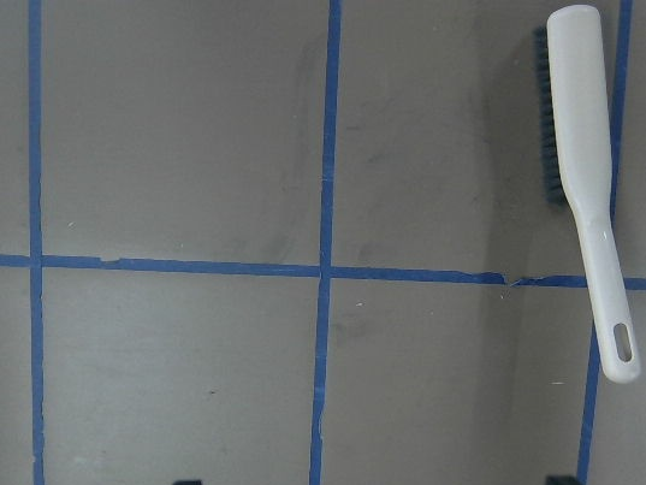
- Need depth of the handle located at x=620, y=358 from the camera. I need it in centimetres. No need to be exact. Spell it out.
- forty centimetres
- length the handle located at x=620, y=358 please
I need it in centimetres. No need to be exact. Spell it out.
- twelve centimetres
